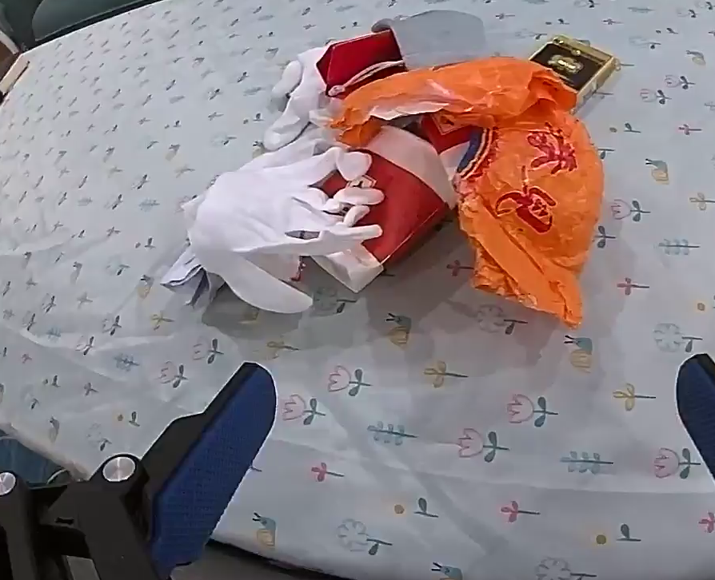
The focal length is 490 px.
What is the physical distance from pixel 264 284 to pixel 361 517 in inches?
5.12

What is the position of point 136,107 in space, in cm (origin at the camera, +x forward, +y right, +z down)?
(46.6, -24.7, -18.0)

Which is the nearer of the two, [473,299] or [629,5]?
[473,299]

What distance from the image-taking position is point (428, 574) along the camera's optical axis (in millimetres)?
208

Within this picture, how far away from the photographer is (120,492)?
0.075 m

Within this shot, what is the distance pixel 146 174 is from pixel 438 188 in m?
0.278

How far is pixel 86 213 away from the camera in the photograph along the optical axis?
1.334 ft

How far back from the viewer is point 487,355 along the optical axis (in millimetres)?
247

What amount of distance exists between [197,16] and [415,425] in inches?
21.83

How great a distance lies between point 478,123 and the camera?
0.216 metres

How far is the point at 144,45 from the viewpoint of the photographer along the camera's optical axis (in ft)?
1.777

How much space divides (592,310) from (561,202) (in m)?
0.060

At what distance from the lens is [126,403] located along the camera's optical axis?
0.987 ft

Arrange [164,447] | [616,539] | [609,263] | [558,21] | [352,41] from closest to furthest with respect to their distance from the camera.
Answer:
[164,447]
[616,539]
[609,263]
[352,41]
[558,21]

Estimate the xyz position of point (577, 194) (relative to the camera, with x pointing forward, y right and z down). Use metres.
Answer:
(0.234, 0.113, -0.049)

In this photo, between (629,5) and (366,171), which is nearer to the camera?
(366,171)

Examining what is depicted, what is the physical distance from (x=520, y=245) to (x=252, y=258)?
13.7 cm

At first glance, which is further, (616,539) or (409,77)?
(409,77)

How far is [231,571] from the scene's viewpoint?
245mm

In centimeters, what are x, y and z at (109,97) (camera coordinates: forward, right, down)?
(50.1, -30.6, -20.8)

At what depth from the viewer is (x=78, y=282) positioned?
1.207 ft

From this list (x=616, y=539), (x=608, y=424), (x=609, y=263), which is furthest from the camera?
(x=609, y=263)

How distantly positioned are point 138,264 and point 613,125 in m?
0.360
